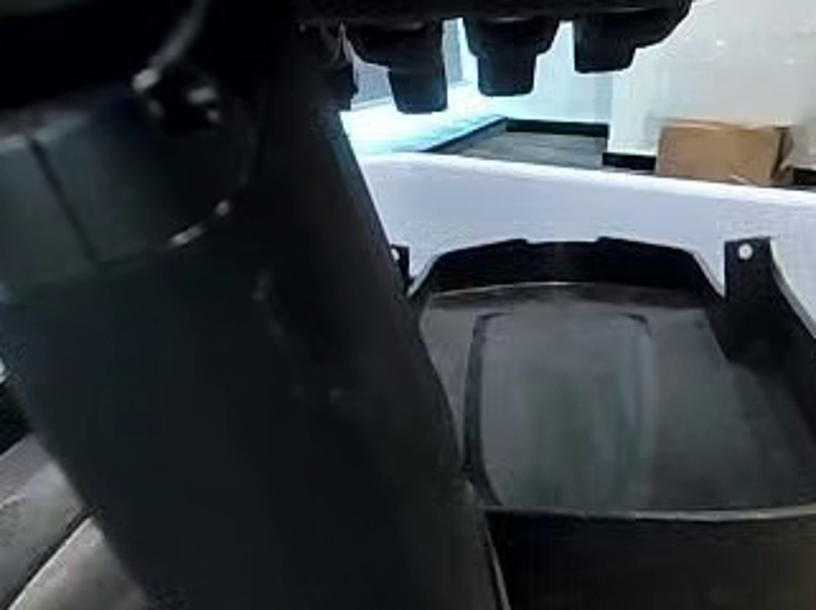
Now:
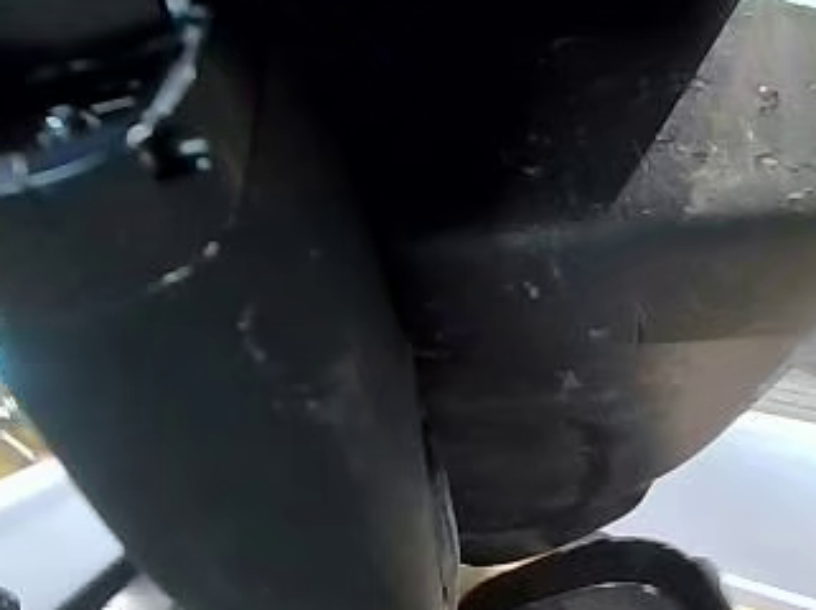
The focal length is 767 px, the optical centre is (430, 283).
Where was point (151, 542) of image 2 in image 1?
on the gripper
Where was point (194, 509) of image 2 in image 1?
on the gripper
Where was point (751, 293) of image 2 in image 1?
moved
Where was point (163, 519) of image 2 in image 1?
on the gripper
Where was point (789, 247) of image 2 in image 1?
moved
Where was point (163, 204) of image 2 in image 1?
on the gripper
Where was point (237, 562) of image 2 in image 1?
on the gripper
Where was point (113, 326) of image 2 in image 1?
on the gripper
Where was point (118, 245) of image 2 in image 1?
on the gripper
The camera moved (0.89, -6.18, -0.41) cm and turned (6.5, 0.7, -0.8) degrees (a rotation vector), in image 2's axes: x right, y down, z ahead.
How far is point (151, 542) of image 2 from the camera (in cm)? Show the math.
In image 1: it moves with the camera, so can't triangulate
Estimated depth ≈ 7.4 cm
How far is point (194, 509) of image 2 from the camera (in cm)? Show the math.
In image 1: it moves with the camera, so can't triangulate
Estimated depth ≈ 7.1 cm
